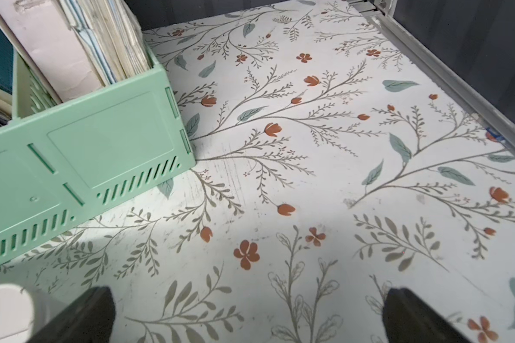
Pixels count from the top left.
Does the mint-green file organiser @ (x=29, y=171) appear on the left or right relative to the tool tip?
left
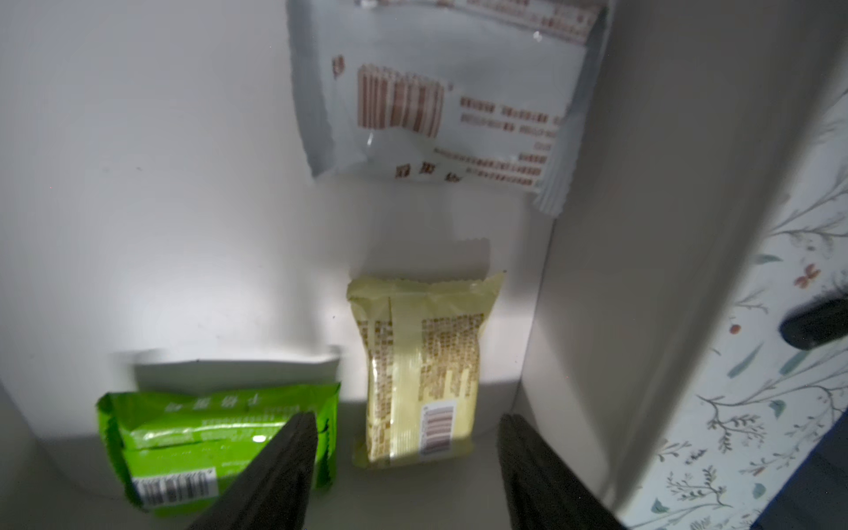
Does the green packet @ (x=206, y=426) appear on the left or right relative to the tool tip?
left
